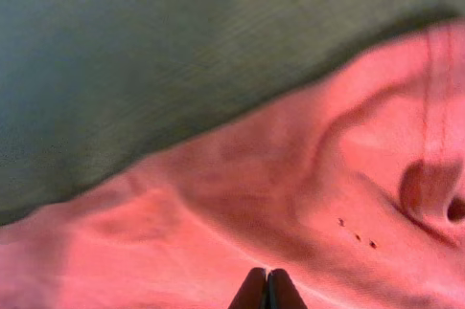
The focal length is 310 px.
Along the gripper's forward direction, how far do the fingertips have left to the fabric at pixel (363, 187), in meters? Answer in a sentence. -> Moving straight along its axis, the tool tip reaches the level of the fabric at pixel (363, 187) after 0.047 m.
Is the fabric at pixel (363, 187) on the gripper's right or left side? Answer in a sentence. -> In the photo, the fabric at pixel (363, 187) is found to the right of the gripper.
